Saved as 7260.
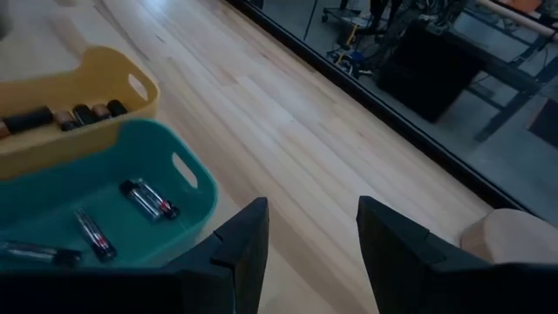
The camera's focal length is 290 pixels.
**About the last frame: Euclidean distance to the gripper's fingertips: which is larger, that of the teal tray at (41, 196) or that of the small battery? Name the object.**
The teal tray.

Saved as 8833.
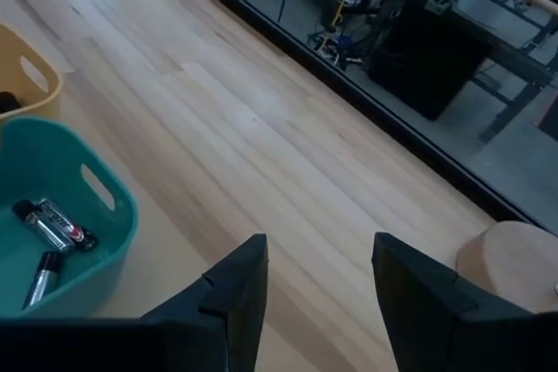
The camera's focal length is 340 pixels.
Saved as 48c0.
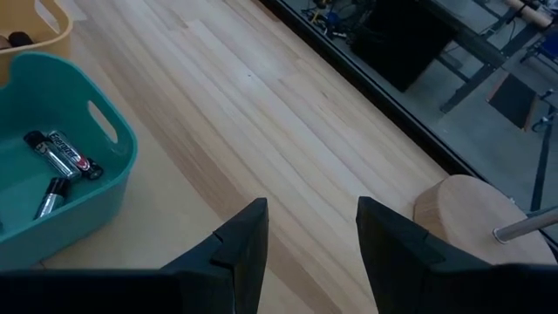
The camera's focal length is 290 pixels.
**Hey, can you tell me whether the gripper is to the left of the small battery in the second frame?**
Nope.

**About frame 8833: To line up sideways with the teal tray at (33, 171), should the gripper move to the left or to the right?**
Left.

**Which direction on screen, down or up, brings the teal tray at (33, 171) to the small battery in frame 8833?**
Down.

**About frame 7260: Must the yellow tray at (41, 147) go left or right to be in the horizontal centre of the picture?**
Right.

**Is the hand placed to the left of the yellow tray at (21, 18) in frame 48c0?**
Nope.

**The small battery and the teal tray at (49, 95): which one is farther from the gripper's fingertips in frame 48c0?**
The teal tray.

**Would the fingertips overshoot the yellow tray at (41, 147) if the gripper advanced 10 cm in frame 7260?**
Yep.

